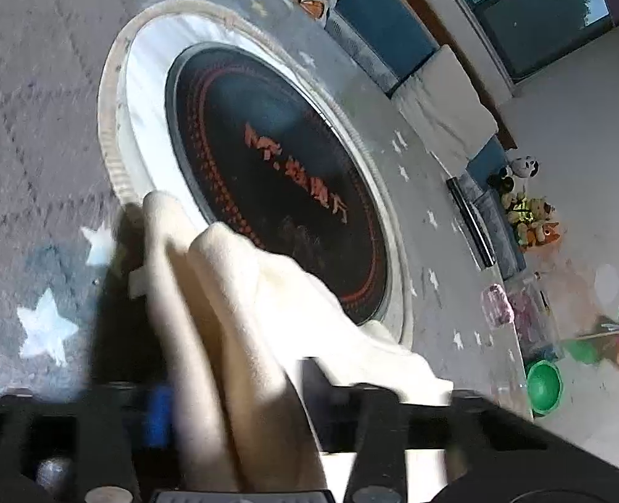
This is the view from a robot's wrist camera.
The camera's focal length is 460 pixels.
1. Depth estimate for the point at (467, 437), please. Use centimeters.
7.8 centimeters
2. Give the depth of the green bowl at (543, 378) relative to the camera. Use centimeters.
188.3 centimeters
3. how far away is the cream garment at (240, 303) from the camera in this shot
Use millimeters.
144 millimeters
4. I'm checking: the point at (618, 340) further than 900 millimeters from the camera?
yep
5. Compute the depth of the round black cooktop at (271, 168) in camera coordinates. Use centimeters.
30.7 centimeters
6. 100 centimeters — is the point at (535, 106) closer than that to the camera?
nope
